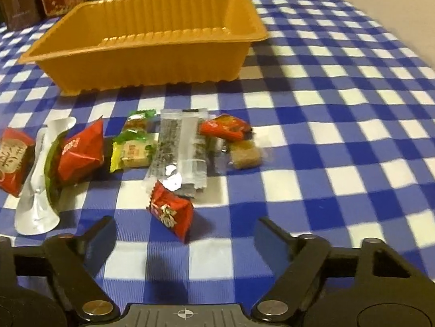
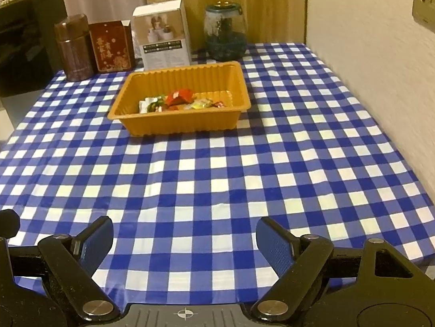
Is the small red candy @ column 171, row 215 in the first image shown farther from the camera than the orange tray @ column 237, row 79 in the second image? No
